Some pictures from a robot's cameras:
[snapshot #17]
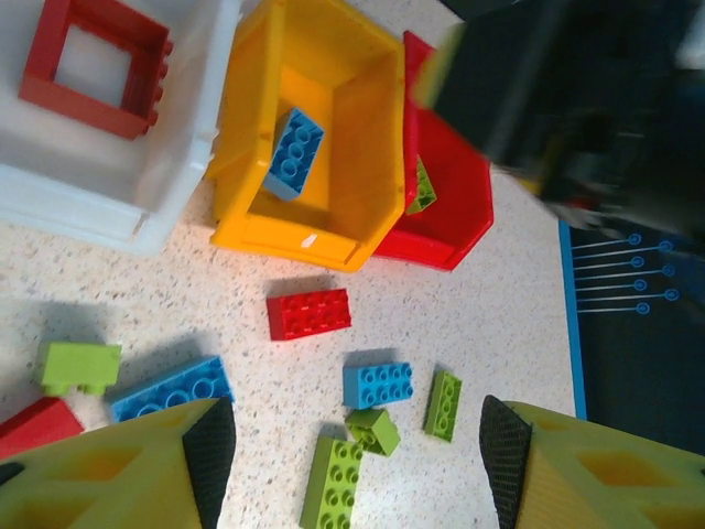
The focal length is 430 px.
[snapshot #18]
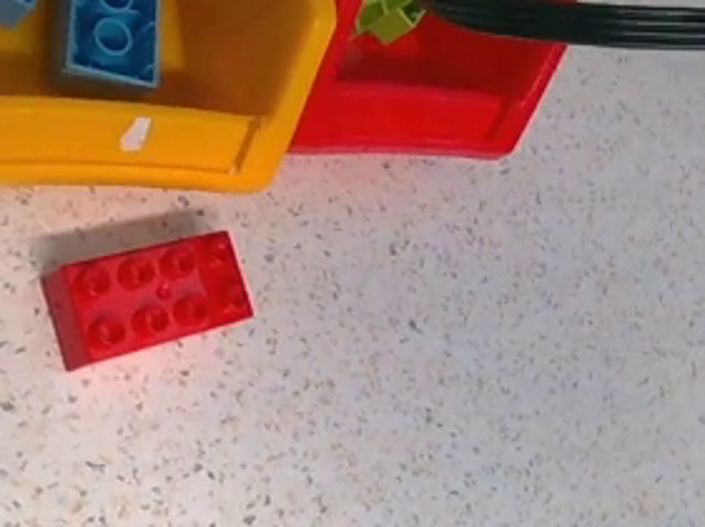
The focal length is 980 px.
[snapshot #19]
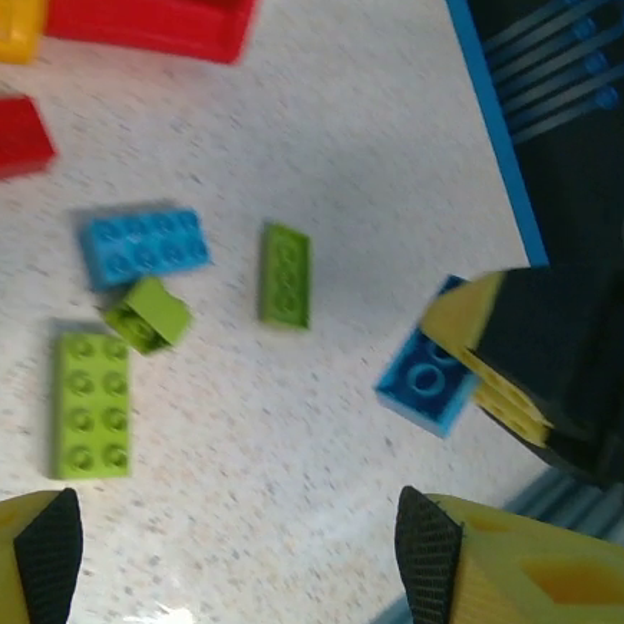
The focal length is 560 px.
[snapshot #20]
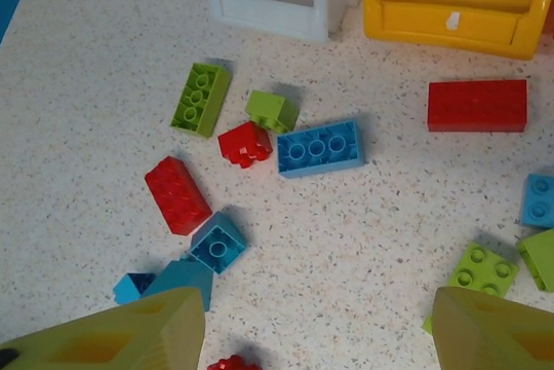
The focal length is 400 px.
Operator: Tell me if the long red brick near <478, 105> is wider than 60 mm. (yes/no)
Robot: No
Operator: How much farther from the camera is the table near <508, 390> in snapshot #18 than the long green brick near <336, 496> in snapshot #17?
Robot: 112 mm
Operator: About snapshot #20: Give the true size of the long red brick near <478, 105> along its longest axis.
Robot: 64 mm
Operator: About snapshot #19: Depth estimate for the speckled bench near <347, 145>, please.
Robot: 428 mm
